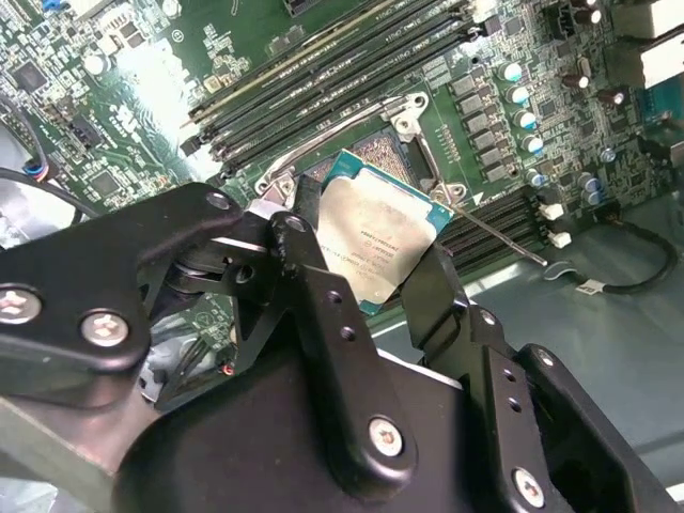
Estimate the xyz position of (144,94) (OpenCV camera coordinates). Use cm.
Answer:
(-9.9, -8.1, 21.2)

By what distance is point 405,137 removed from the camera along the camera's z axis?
0.226 metres

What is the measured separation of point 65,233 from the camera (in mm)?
72

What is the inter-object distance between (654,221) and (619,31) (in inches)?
4.26

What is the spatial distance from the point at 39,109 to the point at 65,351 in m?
0.216

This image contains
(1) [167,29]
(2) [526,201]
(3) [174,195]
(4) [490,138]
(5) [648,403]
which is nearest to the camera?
(3) [174,195]

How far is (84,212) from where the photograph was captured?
0.232 meters

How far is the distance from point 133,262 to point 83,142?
18.8 centimetres

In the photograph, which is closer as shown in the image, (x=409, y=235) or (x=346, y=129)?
(x=409, y=235)

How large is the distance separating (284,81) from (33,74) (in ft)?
0.403

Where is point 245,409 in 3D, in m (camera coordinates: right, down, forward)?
(-0.014, 0.023, 0.063)

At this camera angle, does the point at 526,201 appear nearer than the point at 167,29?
No

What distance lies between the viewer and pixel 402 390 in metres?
0.083

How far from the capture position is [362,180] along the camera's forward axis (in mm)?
138

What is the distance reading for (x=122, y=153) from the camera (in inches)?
8.90

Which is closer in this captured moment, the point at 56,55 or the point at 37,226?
the point at 56,55

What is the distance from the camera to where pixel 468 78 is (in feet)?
0.687

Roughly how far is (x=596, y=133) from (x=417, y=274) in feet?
0.525

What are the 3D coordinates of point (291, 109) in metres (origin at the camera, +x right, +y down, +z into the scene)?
(-0.025, -0.074, 0.217)

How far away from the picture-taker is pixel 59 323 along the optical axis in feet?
0.187

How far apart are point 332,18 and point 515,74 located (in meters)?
0.093

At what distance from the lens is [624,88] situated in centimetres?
21.7

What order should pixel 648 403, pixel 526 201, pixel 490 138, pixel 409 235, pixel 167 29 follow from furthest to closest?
1. pixel 526 201
2. pixel 490 138
3. pixel 167 29
4. pixel 648 403
5. pixel 409 235
